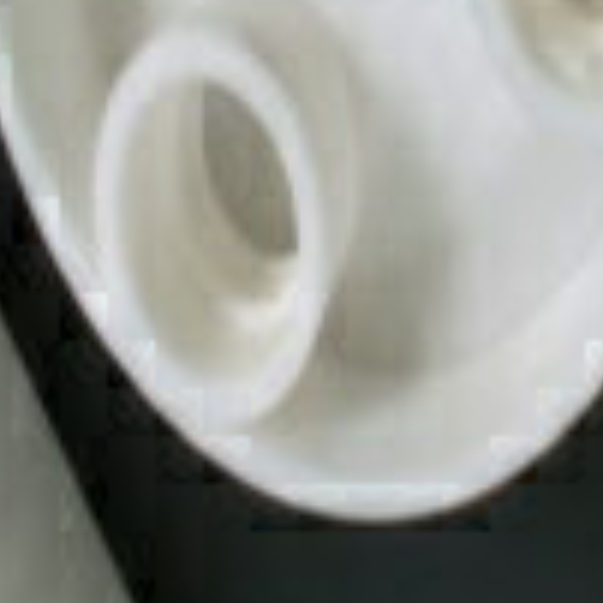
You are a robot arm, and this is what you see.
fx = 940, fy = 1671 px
In camera coordinates, point <211, 552> has a depth of 18.1 centimeters.
The direct distance between point <211, 552> and point <68, 223> works out to 5.8 centimeters.
Looking through the camera, point <486, 68> is about 13.4 centimeters away.
From the lens, point <68, 223> is about 13.5 centimeters away.
Point <576, 391> has a depth from the camera of 11.9 centimeters.
The camera is separated from point <456, 510> by 16.4 centimeters.
